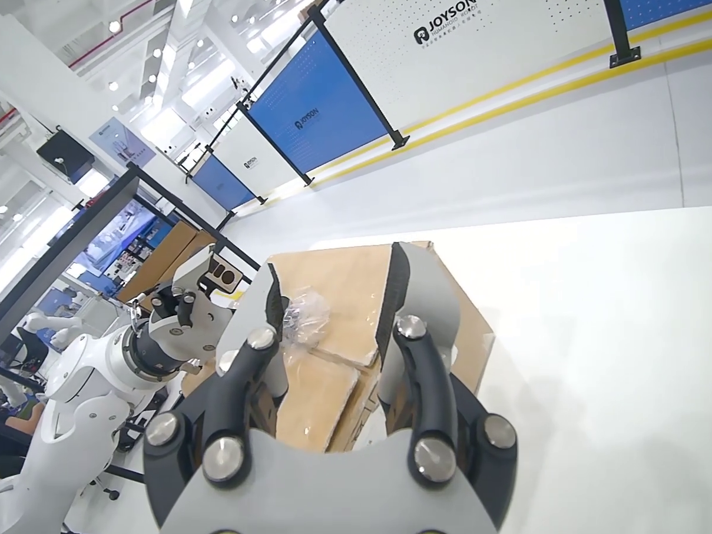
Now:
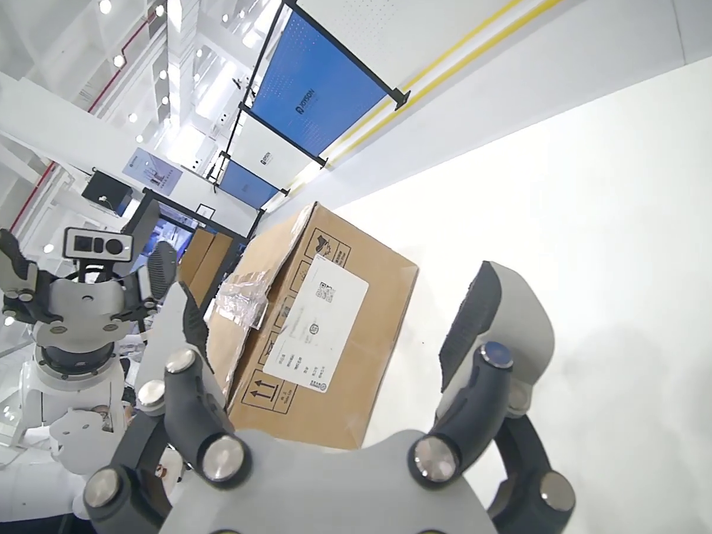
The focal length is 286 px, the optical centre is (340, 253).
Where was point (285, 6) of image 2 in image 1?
[311, 23]
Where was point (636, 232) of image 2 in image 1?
out of view
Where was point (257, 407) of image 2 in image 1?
hidden
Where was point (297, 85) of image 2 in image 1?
[302, 100]
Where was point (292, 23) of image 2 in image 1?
[313, 42]
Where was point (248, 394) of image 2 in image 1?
hidden
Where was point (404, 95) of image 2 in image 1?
[403, 138]
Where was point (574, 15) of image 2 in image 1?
[579, 107]
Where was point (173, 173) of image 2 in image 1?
[145, 152]
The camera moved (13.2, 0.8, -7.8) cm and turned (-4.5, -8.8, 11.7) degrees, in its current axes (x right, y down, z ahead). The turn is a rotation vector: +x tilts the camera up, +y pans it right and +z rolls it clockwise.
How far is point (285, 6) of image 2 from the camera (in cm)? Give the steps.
Same point in image 1: (311, 23)
Lens distortion: too large to triangulate
Depth by eye ≈ 196.9 cm
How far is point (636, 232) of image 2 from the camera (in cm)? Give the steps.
Same point in image 1: out of view, so can't triangulate
Depth by eye ≈ 18.9 cm
